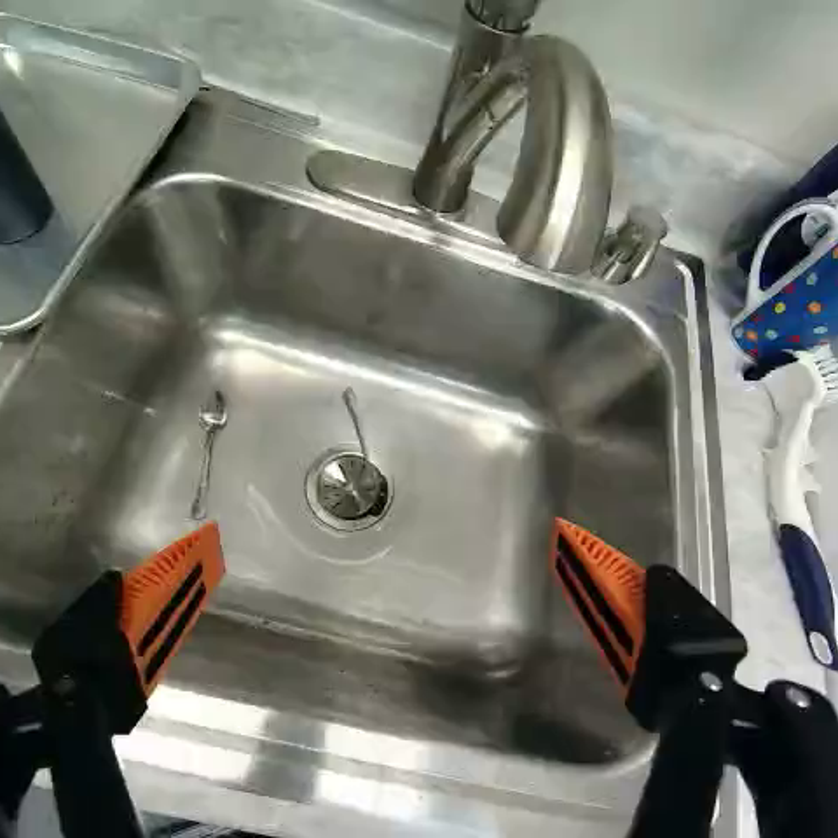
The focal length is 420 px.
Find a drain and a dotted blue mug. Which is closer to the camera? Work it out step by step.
Drain: pixel (350, 493), depth ≈ 54.1 cm
Dotted blue mug: pixel (830, 297), depth ≈ 35.0 cm
Compare the depths: 35.0 < 54.1
Closer: dotted blue mug
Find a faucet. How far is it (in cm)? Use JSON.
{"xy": [550, 222], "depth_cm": 18.8}
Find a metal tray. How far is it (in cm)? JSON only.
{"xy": [93, 103], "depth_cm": 39.7}
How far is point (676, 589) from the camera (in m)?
0.126
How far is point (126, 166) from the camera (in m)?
0.375
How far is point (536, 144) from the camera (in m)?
0.192
